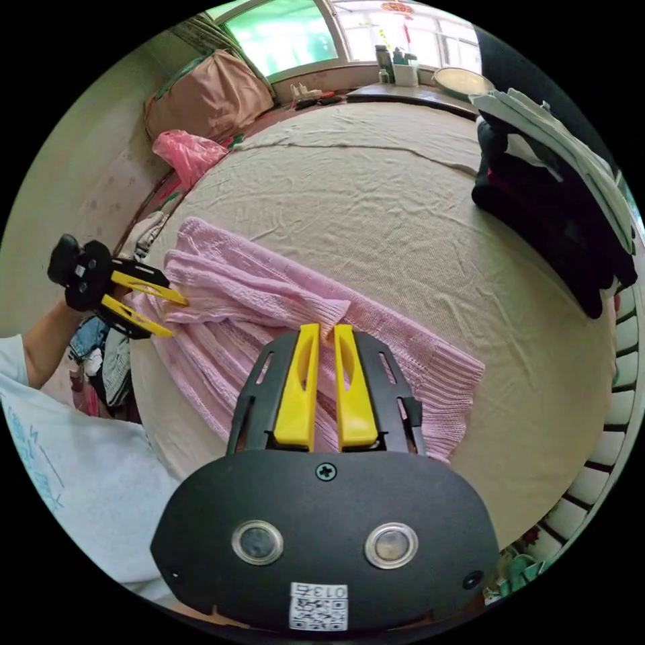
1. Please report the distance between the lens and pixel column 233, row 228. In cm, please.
about 28.0 centimeters
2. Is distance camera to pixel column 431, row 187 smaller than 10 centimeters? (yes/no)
no
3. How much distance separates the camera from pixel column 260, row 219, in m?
about 0.268 meters
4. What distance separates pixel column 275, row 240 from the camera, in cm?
about 24.6 centimeters
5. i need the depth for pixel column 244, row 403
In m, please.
about 0.069 meters
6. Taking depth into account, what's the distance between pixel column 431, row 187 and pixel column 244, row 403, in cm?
about 34.1 centimeters
